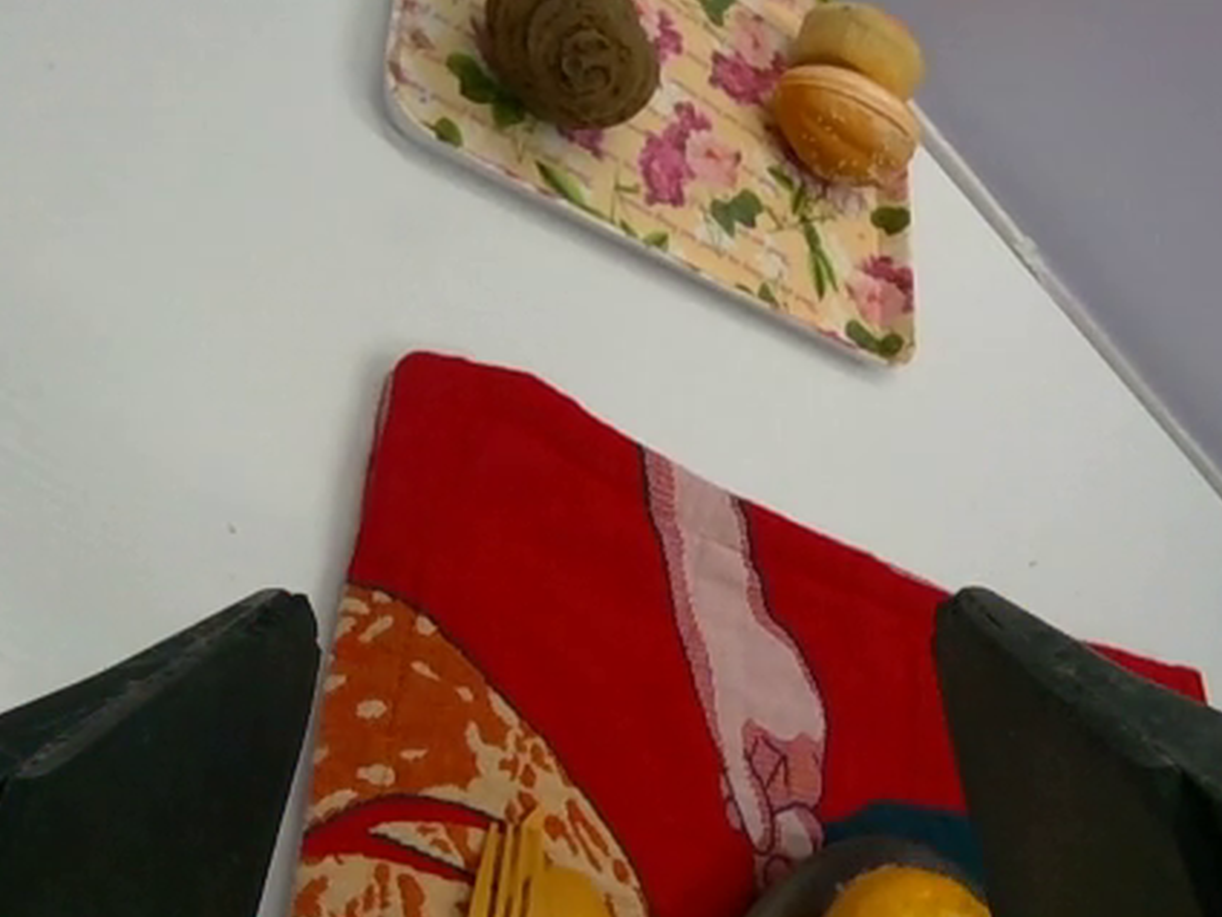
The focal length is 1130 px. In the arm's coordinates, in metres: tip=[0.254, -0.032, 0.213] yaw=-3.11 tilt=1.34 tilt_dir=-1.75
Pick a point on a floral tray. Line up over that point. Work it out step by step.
Floral tray: at (690, 174)
Going straight down, the gripper lands at: (149, 774)
Error right in the image ≈ 0.190 m
Error up in the image ≈ 0.277 m
Image right, in the arm's axes = (cos(yaw), sin(yaw)) = (cos(-3.11), sin(-3.11)) = (-1.000, -0.032)
Image up, in the arm's axes = (-sin(yaw), cos(yaw)) = (0.032, -1.000)
Move = error right · image right + error up · image up = 0.190 · (-1.000, -0.032) + 0.277 · (0.032, -1.000) = (-0.181, -0.283) m
Goal = tip + move = (0.254, -0.032) + (-0.181, -0.283) = (0.073, -0.315) m
Distance to move = √((-0.181)² + (-0.283)²) = 0.336 m
Lined up before moving (within 0.02 m)? 0.336 ≥ 0.02, so no
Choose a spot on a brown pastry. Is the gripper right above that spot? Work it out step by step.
Brown pastry: at (569, 38)
Going straight down, the gripper lands at: (149, 774)
Error right in the image ≈ 0.090 m
Error up in the image ≈ 0.260 m
Image right, in the arm's axes = (cos(yaw), sin(yaw)) = (cos(-3.11), sin(-3.11)) = (-1.000, -0.032)
Image up, in the arm's axes = (-sin(yaw), cos(yaw)) = (0.032, -1.000)
Move = error right · image right + error up · image up = 0.090 · (-1.000, -0.032) + 0.260 · (0.032, -1.000) = (-0.082, -0.263) m
Goal = tip + move = (0.254, -0.032) + (-0.082, -0.263) = (0.172, -0.295) m
Distance to move = √((-0.082)² + (-0.263)²) = 0.275 m
Lined up (within 0.02 m)? 0.275 ≥ 0.02, so no
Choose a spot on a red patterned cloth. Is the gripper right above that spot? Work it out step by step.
Red patterned cloth: at (517, 537)
Going straight down, the gripper lands at: (149, 774)
Error right in the image ≈ 0.106 m
Error up in the image ≈ 0.086 m
Image right, in the arm's axes = (cos(yaw), sin(yaw)) = (cos(-3.11), sin(-3.11)) = (-1.000, -0.032)
Image up, in the arm's axes = (-sin(yaw), cos(yaw)) = (0.032, -1.000)
Move = error right · image right + error up · image up = 0.106 · (-1.000, -0.032) + 0.086 · (0.032, -1.000) = (-0.103, -0.089) m
Goal = tip + move = (0.254, -0.032) + (-0.103, -0.089) = (0.151, -0.121) m
Distance to move = √((-0.103)² + (-0.089)²) = 0.136 m
Lined up (within 0.02 m)? 0.136 ≥ 0.02, so no
